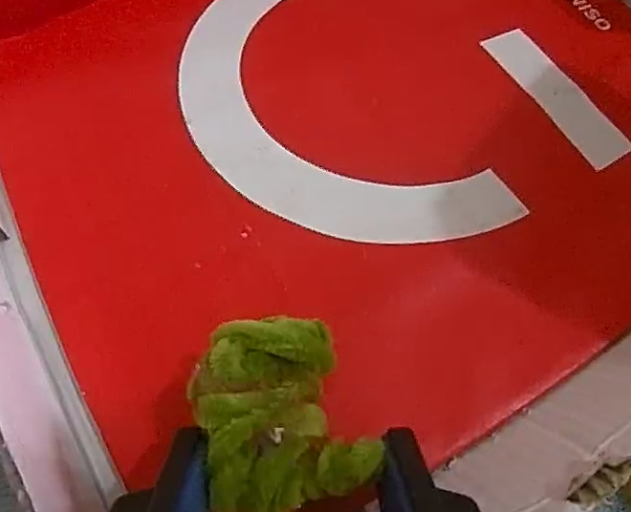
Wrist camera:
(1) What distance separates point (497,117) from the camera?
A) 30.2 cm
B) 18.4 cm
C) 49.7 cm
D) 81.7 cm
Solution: B) 18.4 cm
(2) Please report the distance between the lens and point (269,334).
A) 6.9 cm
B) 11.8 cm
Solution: B) 11.8 cm
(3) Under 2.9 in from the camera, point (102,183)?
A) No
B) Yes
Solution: A) No
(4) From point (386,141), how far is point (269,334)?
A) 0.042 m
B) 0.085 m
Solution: B) 0.085 m
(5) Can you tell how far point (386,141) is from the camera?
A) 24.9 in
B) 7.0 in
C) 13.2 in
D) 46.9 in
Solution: B) 7.0 in
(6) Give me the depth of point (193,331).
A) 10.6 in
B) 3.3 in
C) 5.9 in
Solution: C) 5.9 in
